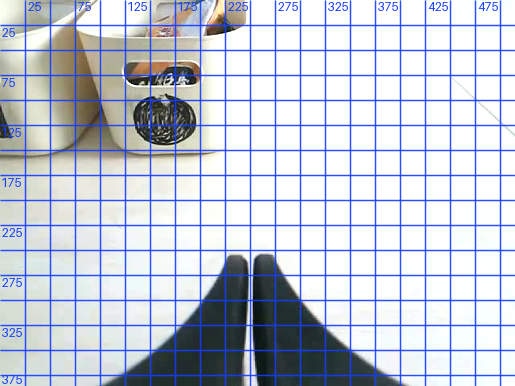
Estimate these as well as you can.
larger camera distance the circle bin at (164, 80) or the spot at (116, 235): The circle bin at (164, 80).
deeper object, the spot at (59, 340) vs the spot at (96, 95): The spot at (96, 95).
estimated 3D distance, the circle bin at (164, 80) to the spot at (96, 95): 15.4 centimeters.
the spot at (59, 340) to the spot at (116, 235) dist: 10.5 centimeters.
